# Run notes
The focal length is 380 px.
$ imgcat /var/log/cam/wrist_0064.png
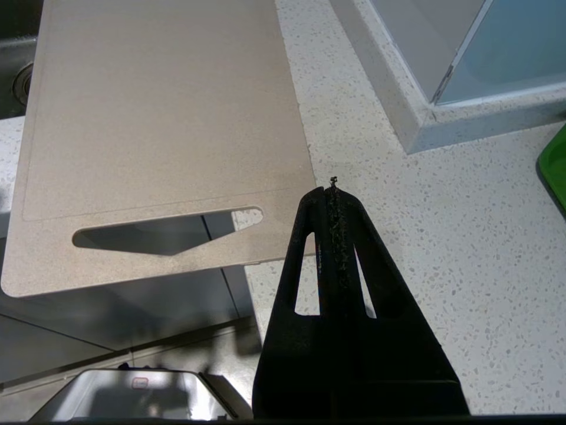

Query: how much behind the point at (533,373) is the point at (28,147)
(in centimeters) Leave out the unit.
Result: 5.9
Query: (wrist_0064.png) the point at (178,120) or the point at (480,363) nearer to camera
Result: point at (480,363)
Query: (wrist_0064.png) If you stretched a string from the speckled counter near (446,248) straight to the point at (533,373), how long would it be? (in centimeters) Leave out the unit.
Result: 10.8
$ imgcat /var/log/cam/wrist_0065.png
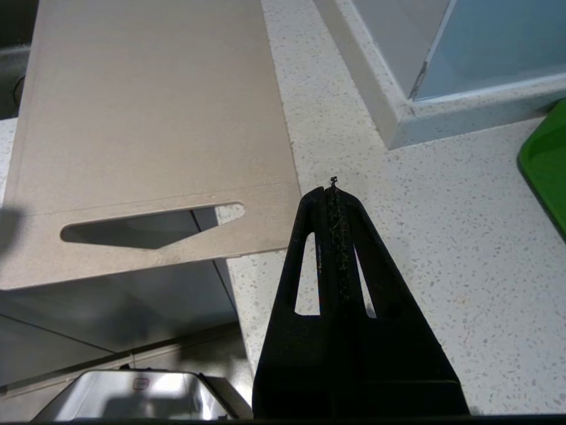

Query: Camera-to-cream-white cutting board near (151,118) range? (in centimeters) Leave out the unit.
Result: 35.9
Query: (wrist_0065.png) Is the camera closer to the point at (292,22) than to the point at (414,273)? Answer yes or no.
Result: No
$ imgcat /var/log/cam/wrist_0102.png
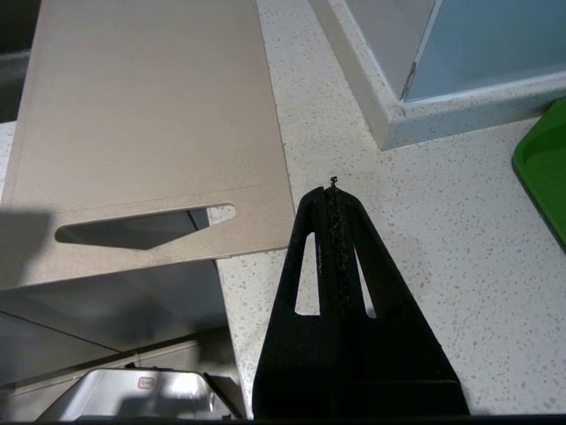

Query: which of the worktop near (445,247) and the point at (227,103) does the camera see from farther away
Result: point at (227,103)
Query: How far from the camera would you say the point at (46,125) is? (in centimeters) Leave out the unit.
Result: 36.0
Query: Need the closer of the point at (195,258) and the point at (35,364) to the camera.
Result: point at (195,258)
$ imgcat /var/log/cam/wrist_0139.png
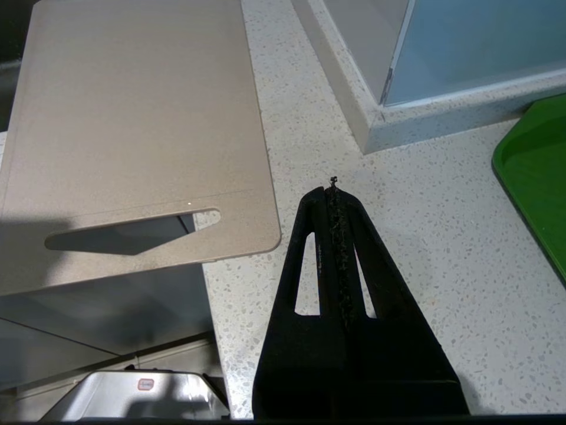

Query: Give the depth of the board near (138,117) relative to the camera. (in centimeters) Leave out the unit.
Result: 38.0
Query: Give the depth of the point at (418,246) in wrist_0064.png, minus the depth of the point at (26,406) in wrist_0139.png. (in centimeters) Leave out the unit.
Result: -73.2
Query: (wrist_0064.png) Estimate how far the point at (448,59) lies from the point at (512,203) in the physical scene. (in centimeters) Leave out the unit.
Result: 14.2
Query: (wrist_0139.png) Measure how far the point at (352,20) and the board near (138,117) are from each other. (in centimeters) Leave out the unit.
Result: 22.5
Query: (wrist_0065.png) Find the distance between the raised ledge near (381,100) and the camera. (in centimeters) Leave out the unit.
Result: 34.5
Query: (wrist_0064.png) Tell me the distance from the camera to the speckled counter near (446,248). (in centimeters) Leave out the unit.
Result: 30.9
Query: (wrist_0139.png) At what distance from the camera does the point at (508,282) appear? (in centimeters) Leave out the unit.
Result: 30.6
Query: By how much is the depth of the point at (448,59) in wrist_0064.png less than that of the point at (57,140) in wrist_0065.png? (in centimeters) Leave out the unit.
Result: 6.0
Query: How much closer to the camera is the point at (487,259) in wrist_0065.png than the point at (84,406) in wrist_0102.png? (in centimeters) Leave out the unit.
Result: 59.3
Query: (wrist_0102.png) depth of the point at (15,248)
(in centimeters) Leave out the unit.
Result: 30.8
